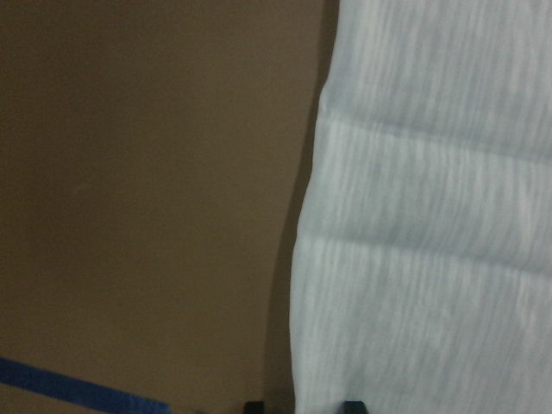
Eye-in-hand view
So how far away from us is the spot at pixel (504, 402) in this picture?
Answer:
It's 5.9 in away.
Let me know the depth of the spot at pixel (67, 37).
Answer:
It's 5.9 in away.
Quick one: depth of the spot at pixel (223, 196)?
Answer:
The depth is 5.9 in.
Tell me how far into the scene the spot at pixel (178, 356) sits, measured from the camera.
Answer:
I'd estimate 6.0 in.
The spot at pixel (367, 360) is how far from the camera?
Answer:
It's roughly 5.9 in from the lens.
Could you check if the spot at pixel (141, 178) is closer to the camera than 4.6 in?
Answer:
No.
